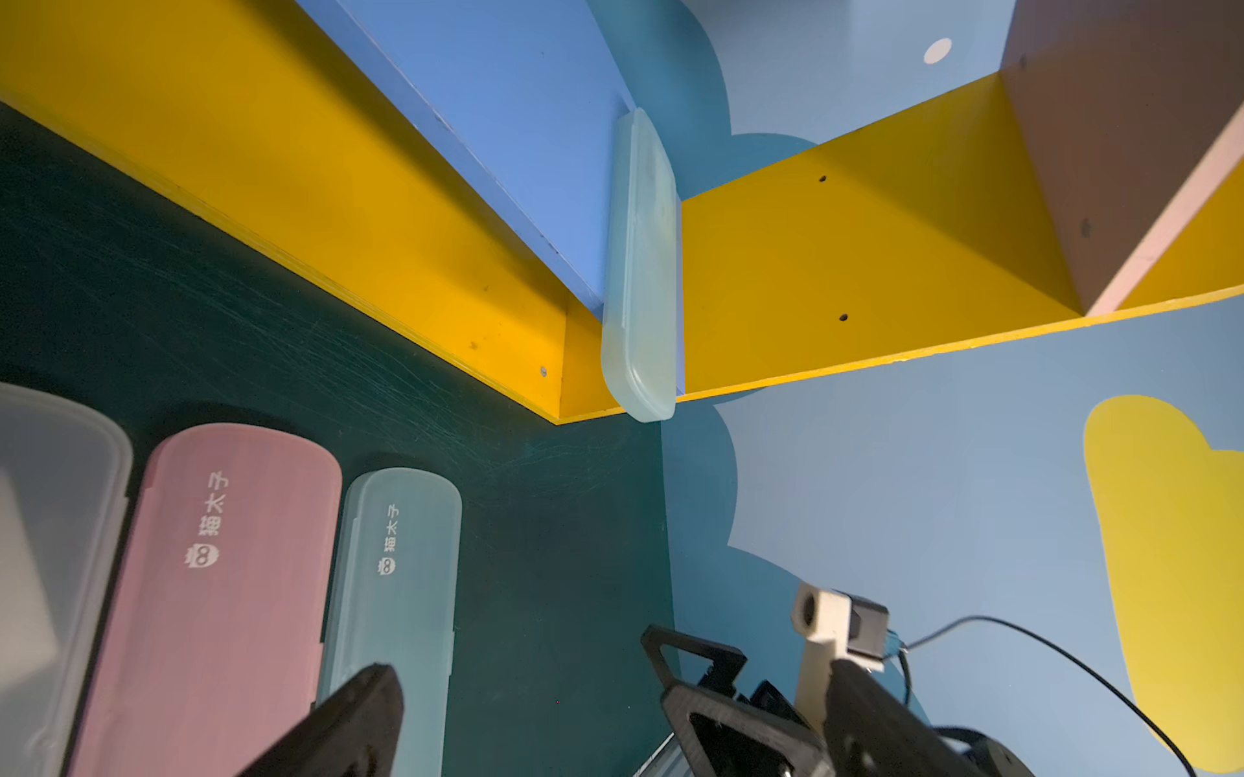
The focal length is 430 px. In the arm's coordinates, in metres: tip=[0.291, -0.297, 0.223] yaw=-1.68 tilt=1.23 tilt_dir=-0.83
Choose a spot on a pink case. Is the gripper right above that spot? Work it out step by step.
Pink case: pixel (209, 654)
Going straight down, the gripper lands at: (203, 629)
Gap right in the picture ≈ 0.004 m
Gap up in the picture ≈ -0.010 m
Picture right, in the arm's axes = (cos(yaw), sin(yaw)) = (cos(-1.68), sin(-1.68)) = (-0.109, -0.994)
Picture up, in the arm's axes = (-sin(yaw), cos(yaw)) = (0.994, -0.109)
Move = gap right · picture right + gap up · picture up = 0.004 · (-0.109, -0.994) + (-0.010) · (0.994, -0.109) = (-0.010, -0.003) m
Target = tip + move = (0.291, -0.297) + (-0.010, -0.003) = (0.281, -0.300) m
Distance to move = √((-0.010)² + (-0.003)²) = 0.010 m
Lined up (within 0.02 m)? 0.010 < 0.02, so yes
